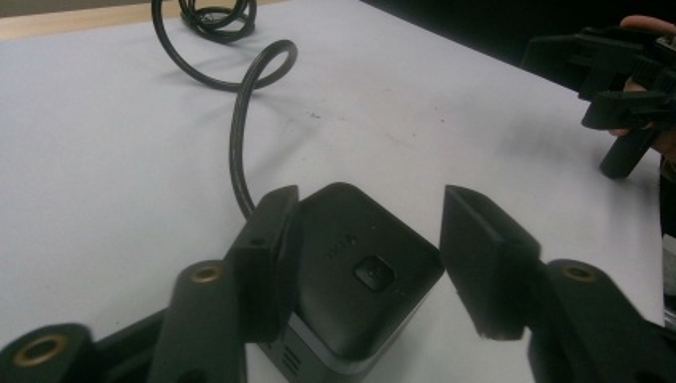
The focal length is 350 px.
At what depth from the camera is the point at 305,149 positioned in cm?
25.8

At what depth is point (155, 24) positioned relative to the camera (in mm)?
264

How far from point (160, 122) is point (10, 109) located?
90 millimetres

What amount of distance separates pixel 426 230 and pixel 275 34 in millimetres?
298

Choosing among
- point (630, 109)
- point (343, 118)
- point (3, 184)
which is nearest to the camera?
point (3, 184)

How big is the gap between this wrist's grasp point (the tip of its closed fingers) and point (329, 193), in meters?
0.035

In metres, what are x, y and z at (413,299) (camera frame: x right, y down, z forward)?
(0.026, 0.036, 0.117)

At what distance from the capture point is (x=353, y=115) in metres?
0.304

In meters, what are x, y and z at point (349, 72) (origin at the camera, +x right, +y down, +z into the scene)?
(0.012, -0.125, 0.364)

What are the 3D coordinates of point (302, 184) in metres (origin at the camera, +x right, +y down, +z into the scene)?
(-0.024, -0.005, 0.231)

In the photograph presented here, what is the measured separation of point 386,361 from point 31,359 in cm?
13.7

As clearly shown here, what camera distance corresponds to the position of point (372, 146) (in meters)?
0.277

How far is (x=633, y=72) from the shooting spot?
259 mm

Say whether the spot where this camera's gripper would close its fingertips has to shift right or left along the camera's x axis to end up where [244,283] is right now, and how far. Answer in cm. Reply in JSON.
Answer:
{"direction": "left", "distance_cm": 2.9}

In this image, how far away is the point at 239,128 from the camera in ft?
0.612

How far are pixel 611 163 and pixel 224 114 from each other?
0.340 meters

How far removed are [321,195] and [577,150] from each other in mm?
319

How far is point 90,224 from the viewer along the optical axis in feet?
0.586

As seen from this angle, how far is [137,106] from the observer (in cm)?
25.4

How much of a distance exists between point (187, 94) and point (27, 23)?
214 mm

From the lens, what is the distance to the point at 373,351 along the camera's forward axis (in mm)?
104

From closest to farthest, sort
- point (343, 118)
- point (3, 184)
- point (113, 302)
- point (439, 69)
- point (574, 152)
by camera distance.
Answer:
1. point (113, 302)
2. point (3, 184)
3. point (343, 118)
4. point (574, 152)
5. point (439, 69)

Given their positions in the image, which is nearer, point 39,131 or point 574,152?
point 39,131

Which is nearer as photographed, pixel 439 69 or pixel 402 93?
pixel 402 93

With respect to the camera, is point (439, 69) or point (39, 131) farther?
point (439, 69)

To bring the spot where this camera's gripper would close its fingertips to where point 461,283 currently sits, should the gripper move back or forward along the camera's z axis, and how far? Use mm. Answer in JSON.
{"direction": "back", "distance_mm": 25}

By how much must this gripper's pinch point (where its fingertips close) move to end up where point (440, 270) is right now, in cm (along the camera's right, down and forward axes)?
(2.9, 2.2, 1.6)
